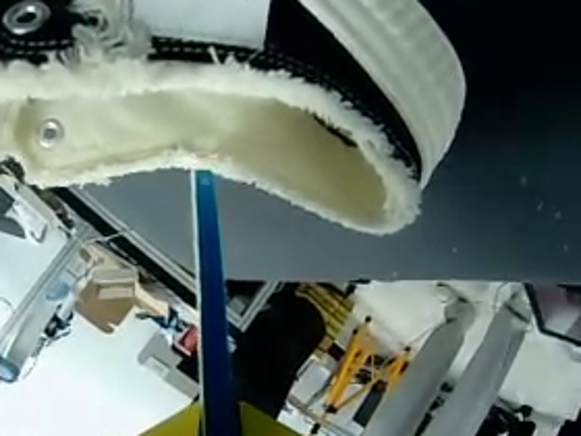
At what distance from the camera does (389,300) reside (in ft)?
8.10

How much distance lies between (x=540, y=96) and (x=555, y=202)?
0.162 ft

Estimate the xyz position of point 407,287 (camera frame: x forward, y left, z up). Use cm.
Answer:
(218.6, -61.4, -35.0)

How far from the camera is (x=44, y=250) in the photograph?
2.69 meters

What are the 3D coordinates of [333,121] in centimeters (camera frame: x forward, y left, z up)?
(11.3, -1.2, 2.5)

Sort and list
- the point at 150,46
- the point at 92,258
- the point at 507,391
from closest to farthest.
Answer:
1. the point at 150,46
2. the point at 92,258
3. the point at 507,391

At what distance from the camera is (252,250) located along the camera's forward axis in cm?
42.7

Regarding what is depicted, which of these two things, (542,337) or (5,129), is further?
(542,337)

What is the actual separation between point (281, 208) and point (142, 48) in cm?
22.3

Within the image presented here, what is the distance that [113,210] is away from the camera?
705 millimetres

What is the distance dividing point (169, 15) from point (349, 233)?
0.672 feet

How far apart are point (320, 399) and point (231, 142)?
10.798 ft

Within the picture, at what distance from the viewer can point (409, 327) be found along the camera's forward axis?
258.1 centimetres

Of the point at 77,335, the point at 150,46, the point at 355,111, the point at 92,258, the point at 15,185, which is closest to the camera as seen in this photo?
the point at 150,46

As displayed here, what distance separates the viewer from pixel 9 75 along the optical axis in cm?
7.3

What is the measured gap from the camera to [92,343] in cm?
287.9

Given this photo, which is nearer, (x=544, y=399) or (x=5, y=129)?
(x=5, y=129)

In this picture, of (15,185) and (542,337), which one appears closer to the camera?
(15,185)

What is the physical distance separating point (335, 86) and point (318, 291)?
240.5 centimetres

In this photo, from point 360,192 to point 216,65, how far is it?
8.2 cm

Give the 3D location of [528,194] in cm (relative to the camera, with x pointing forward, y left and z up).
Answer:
(15.8, -9.7, 1.0)

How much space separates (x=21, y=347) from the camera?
1.42 metres

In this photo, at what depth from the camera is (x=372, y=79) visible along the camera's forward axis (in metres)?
0.11
